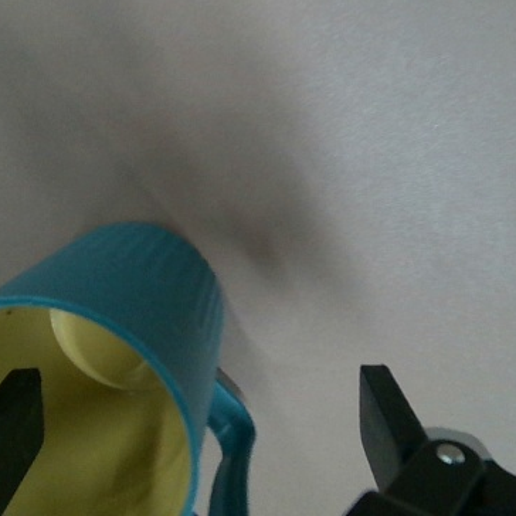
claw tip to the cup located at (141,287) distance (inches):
1.3
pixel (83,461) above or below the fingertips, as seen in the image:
below
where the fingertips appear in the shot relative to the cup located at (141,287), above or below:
below
